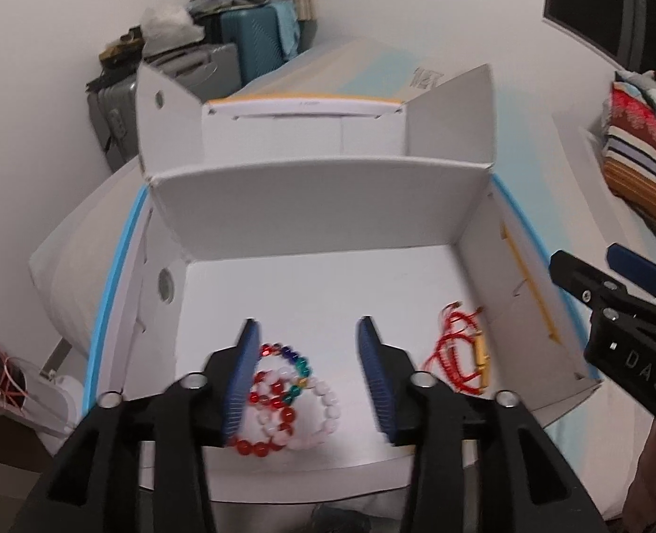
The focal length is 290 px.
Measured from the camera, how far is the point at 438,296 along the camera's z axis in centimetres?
30.0

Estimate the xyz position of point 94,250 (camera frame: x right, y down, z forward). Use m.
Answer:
(-0.314, -0.019, 0.297)

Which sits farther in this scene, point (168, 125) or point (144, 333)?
point (168, 125)

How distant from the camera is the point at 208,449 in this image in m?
0.196

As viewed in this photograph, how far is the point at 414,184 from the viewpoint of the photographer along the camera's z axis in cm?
26.3

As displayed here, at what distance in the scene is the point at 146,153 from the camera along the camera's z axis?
0.207 meters

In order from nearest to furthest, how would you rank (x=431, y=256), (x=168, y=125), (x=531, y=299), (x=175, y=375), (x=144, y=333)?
(x=144, y=333) → (x=531, y=299) → (x=175, y=375) → (x=168, y=125) → (x=431, y=256)

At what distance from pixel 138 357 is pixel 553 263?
0.275m

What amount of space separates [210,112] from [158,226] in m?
0.266

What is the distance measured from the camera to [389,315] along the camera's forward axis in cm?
28.4

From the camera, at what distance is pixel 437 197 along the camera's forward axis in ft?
0.916

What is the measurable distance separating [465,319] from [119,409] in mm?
305

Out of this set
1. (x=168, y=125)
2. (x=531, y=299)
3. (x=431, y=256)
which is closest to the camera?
(x=531, y=299)

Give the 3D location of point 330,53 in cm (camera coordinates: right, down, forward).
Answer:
(2.5, -81.6, 89.3)

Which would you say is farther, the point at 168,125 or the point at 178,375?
the point at 168,125

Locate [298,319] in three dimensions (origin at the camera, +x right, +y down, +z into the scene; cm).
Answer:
(-2.8, 5.2, 27.7)

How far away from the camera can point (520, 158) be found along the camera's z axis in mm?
568

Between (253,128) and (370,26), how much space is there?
99.1 centimetres

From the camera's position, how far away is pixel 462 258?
332 mm

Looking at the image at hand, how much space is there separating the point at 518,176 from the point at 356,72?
0.620 meters

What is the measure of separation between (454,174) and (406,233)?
3.48 inches

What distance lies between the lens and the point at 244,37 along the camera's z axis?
70.3 cm

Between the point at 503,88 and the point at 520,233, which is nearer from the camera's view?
the point at 520,233
